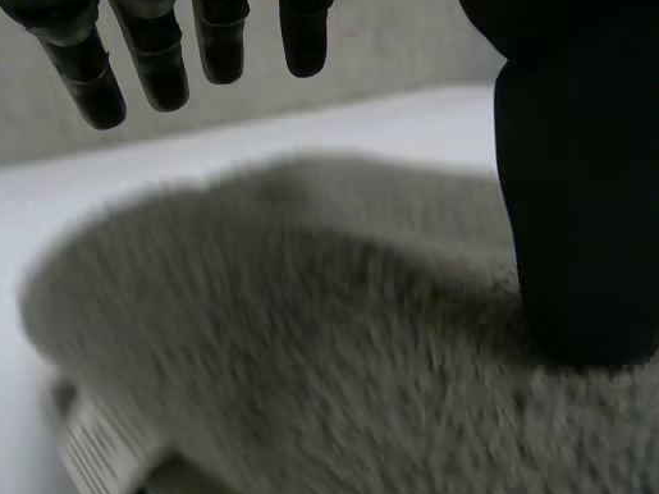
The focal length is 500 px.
In camera coordinates, the point at column 291, row 86 has a depth of 735 millimetres.
Relative to the camera, the point at column 17, row 168 sits at a depth of 565 millimetres.
In this image, the depth of the point at column 367, row 79 is roughly 808 millimetres.
